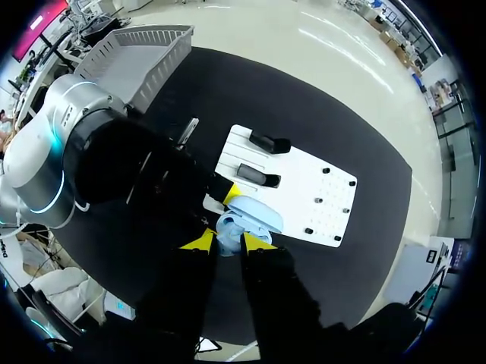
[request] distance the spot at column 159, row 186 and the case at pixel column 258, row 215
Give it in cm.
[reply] approximately 9.2 centimeters
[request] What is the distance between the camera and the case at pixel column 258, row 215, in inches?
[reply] approximately 4.5 inches
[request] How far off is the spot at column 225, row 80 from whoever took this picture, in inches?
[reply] approximately 11.7 inches
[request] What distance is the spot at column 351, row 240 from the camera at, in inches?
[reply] approximately 10.9 inches
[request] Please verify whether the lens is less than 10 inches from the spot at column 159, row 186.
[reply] yes
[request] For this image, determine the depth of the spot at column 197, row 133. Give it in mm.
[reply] approximately 280 millimeters
